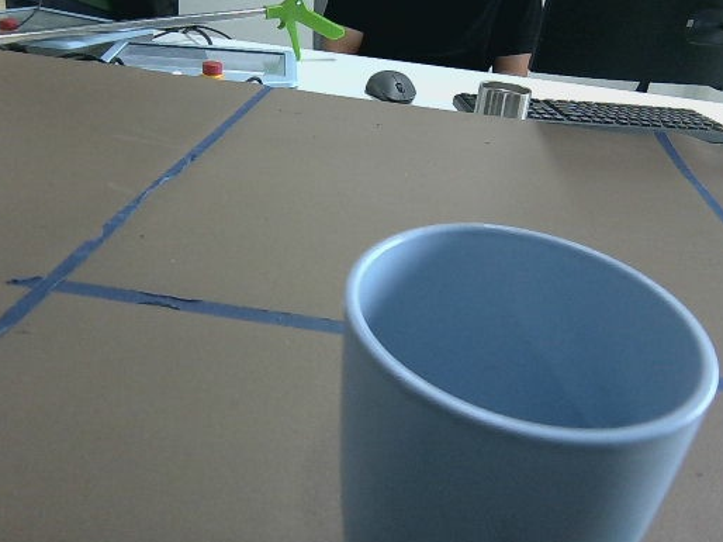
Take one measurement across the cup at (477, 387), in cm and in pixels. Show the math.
True span ≈ 7.3 cm
Endpoints: (342, 387), (715, 387)
Span in pixels = 715 - 342 = 373 px
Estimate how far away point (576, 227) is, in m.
0.443
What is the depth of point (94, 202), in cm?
40.0
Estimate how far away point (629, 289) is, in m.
0.160
